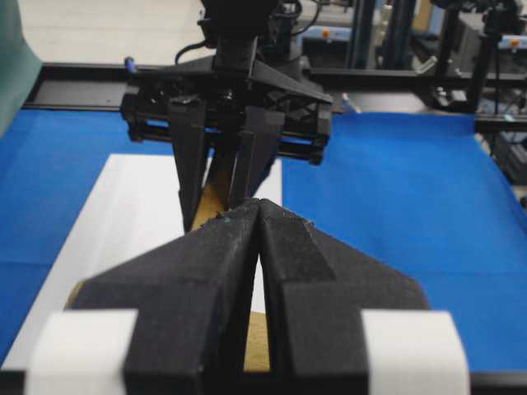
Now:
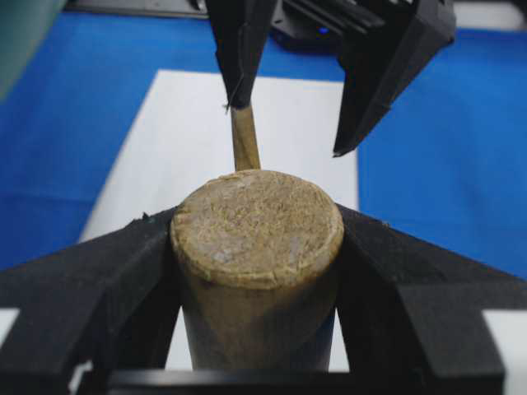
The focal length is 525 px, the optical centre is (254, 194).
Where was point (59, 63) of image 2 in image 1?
[19, 152]
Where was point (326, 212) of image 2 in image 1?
moved
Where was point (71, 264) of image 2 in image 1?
on the gripper
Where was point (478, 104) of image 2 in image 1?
[388, 174]
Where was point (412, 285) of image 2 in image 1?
on the gripper
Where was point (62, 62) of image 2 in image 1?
[22, 151]
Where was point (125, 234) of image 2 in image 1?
on the gripper
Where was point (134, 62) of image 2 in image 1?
[88, 150]
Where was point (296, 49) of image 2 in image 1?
hidden
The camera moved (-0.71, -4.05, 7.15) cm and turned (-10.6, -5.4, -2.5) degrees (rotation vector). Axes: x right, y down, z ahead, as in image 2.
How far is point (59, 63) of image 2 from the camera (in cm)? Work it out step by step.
Same point in image 1: (19, 152)
Lens distortion: small
Without the rotation = (19, 152) rotated by (10.6, 5.4, 2.5) degrees = (74, 46)
Shift in y = 46 - 63 = -17 px
Pixels from centre = 46 - 194 = -148 px
Depth = (focal length * move down - pixels from centre * move ahead) / shift = (525 * (-4.05) - (-148) * 7.15) / (-17) = (-2126.25 - (-1058.2)) / (-17) = -1068.05 / (-17) = 62.8 cm
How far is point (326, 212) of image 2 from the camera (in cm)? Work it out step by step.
Same point in image 1: it moved, so can't triangulate
Estimated depth ~ 12.7 cm
